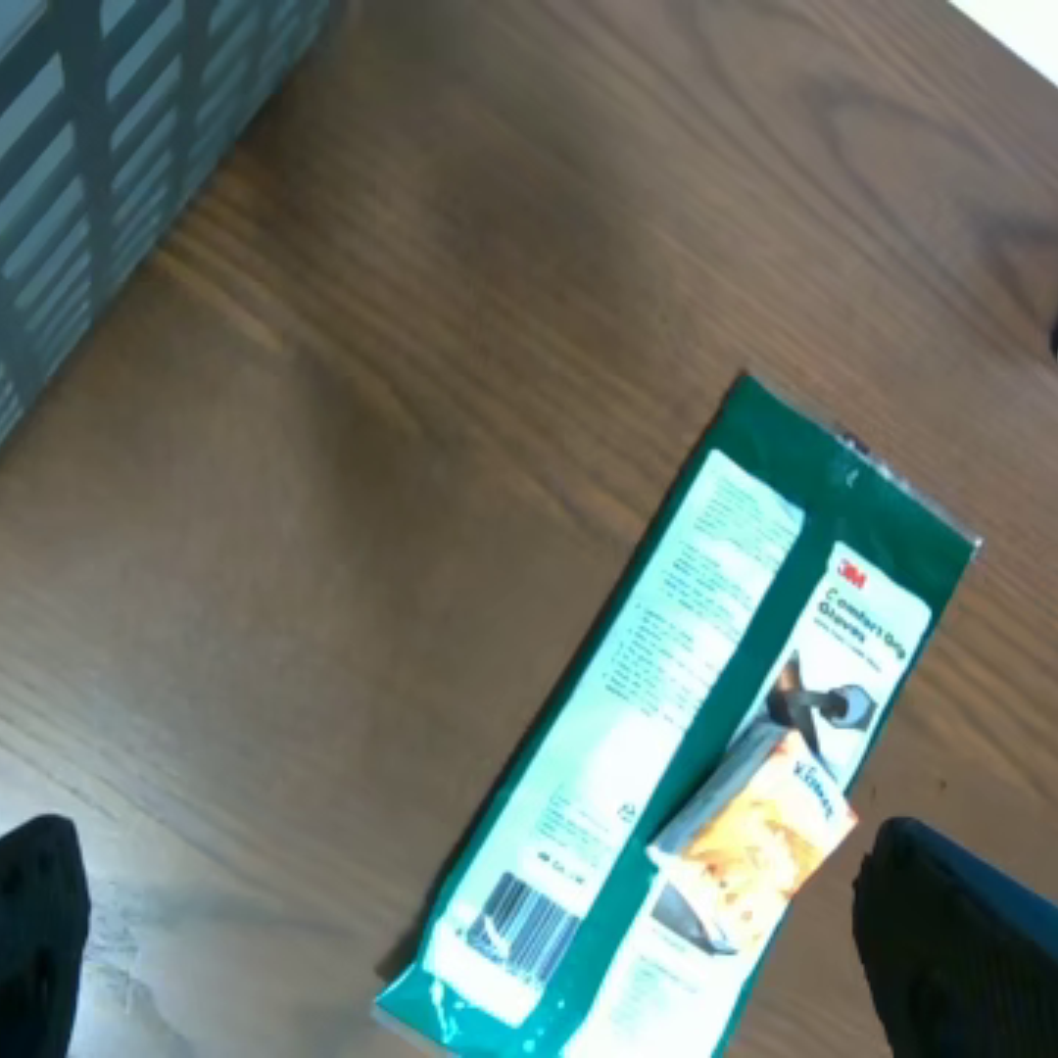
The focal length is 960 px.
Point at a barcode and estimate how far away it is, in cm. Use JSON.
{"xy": [518, 936], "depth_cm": 35.9}
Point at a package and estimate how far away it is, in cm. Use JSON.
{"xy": [759, 633], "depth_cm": 40.4}
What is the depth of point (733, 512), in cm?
41.0
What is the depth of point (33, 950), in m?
0.08
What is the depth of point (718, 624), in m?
0.40
